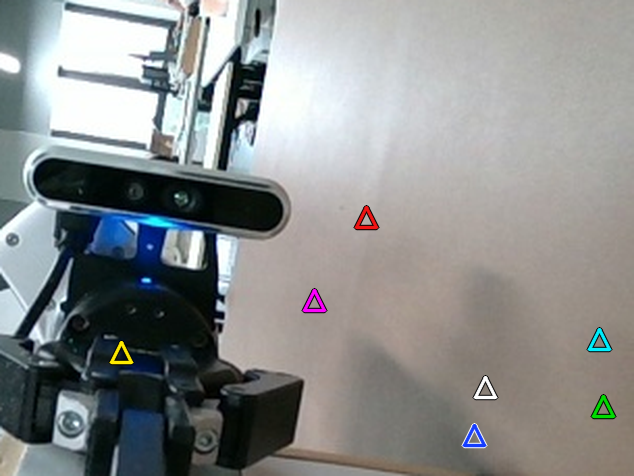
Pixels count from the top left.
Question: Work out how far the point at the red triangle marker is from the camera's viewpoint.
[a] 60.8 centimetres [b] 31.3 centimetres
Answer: a

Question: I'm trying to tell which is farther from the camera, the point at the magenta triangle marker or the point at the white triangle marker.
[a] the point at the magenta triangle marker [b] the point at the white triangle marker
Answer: a

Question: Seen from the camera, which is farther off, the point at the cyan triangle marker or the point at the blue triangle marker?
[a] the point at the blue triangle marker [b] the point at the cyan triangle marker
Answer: a

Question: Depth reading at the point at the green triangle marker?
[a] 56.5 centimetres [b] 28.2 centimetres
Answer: b

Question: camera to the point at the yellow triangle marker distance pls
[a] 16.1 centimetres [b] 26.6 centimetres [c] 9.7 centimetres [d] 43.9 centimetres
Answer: b

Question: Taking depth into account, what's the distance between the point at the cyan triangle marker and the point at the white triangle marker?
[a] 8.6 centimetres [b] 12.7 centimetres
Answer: a

